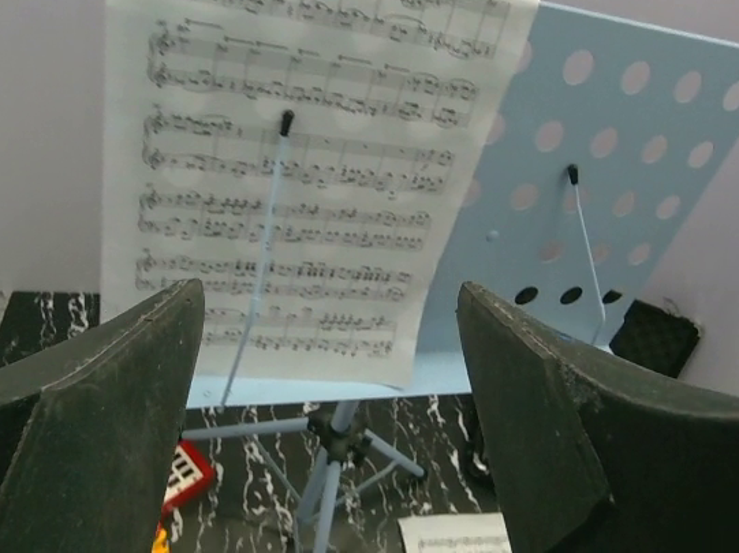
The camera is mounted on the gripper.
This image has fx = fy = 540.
1. lateral delta fingertips to the page at (364, 17)
Give it in centimeters. Answer in JSON. Positive means right.
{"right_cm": 1.4}
2. From the tips of the fingers, how far forward along the approach axis is the page at (364, 17)? Give it in centimeters. Answer in JSON.
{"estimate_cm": 15.9}
